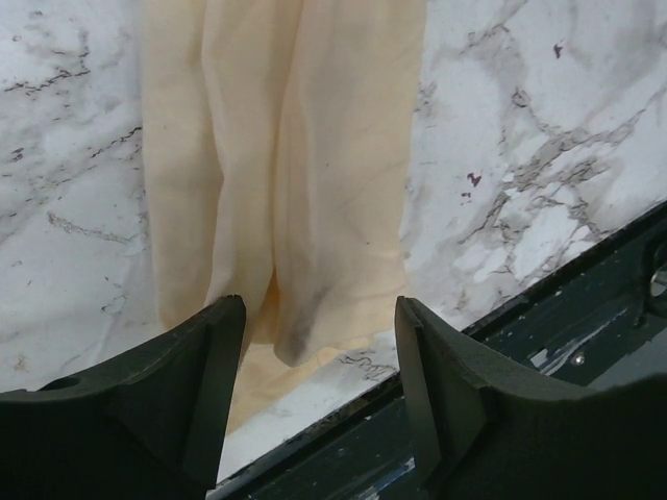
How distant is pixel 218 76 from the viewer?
0.134 m

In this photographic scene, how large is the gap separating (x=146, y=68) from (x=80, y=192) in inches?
1.85

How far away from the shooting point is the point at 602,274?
12.19 inches

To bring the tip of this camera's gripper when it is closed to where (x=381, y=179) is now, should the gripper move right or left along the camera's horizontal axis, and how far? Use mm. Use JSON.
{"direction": "right", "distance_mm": 26}

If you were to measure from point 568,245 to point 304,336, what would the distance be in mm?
202

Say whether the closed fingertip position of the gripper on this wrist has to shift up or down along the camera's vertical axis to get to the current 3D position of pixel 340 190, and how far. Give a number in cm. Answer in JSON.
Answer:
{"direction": "up", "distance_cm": 4.6}

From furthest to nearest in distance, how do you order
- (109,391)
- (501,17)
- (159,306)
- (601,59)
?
1. (601,59)
2. (501,17)
3. (159,306)
4. (109,391)

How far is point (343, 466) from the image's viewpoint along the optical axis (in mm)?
251

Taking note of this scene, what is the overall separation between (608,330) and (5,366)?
15.64 inches

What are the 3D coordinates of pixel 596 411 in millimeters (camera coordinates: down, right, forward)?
(16, 26, 40)

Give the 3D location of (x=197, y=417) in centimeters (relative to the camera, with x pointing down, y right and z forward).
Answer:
(4.0, -3.4, 10.0)

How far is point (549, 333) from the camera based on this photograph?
30.5cm

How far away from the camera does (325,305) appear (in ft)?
0.588

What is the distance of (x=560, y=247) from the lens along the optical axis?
0.891 feet

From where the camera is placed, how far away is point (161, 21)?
128mm

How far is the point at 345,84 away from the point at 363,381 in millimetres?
157

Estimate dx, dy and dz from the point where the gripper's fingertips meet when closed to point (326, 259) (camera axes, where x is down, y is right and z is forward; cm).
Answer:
(-1.7, 0.2, 2.4)

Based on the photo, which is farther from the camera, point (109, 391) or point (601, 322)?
point (601, 322)

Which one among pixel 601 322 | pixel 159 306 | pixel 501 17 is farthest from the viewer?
pixel 601 322

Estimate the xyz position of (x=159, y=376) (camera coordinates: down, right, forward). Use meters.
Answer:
(0.024, -0.035, 0.080)

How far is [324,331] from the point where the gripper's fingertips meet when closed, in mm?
36

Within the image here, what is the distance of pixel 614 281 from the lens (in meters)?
0.320

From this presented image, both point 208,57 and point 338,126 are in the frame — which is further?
point 338,126

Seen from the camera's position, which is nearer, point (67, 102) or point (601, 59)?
point (67, 102)

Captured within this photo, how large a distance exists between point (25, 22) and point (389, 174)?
13.3cm

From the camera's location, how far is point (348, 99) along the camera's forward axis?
0.516 ft

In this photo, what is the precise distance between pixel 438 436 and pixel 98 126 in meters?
0.137
